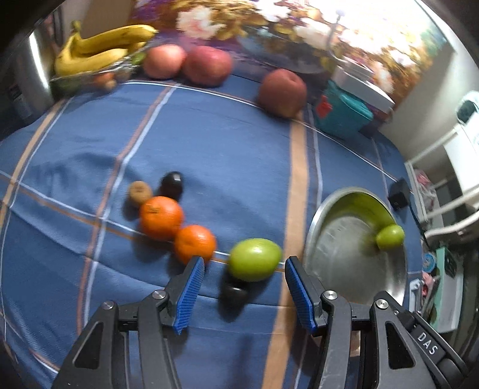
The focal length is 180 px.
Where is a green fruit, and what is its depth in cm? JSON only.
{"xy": [255, 258], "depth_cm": 15.2}
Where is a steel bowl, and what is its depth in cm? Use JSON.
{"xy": [343, 254], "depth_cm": 21.9}
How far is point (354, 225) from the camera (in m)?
0.241
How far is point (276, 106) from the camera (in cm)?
24.1
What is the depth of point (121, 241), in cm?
15.1
